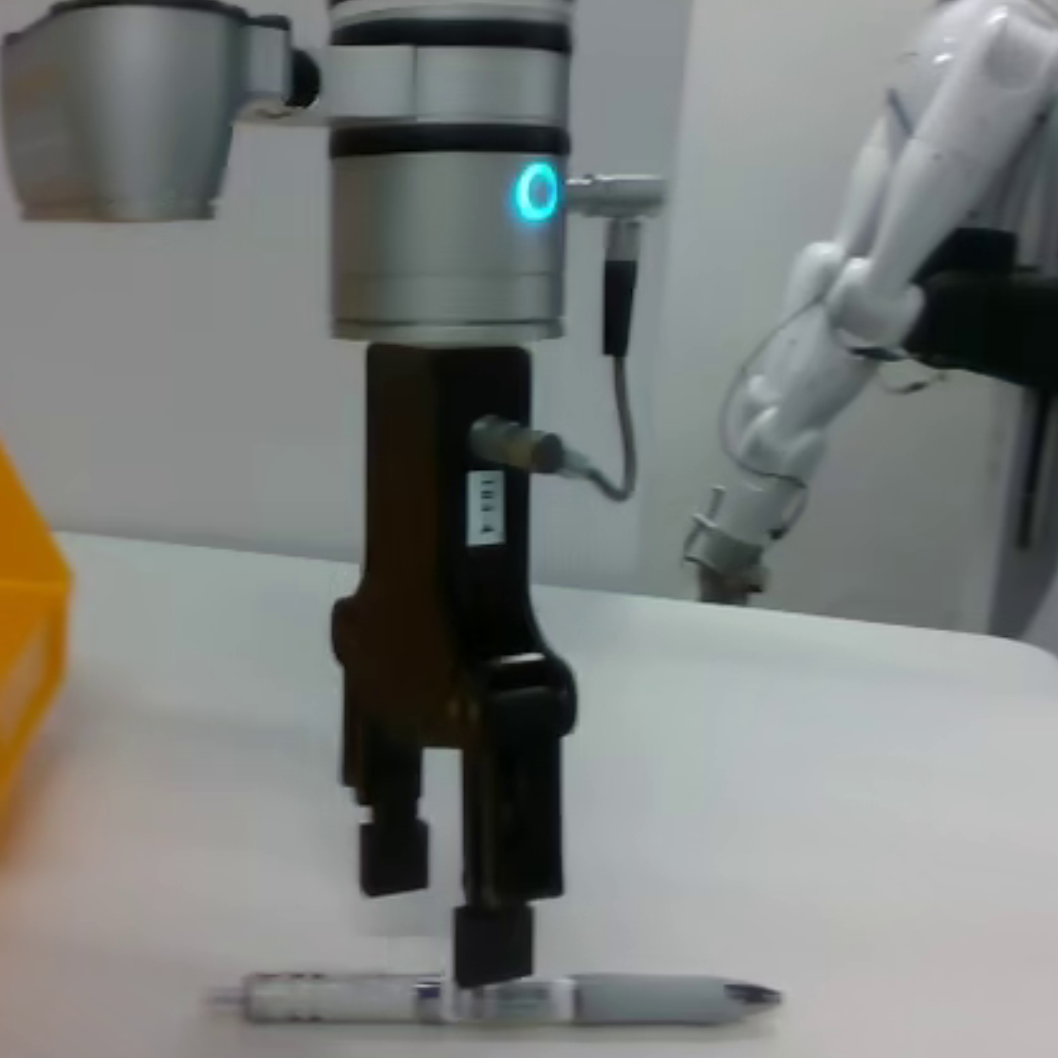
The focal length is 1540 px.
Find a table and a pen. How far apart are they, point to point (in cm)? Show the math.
Table: at (866, 856), depth ≈ 50.8 cm
Pen: at (512, 1001), depth ≈ 39.2 cm
Offset across the image ≈ 12.8 cm
Depth offset = 50.8 - 39.2 = 11.6 cm
Distance = √(offset across the image² + depth offset²) = √(12.8² + 11.6²) = 17.3 cm
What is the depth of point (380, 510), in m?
0.362
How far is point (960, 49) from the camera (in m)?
1.825
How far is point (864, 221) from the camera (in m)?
2.055
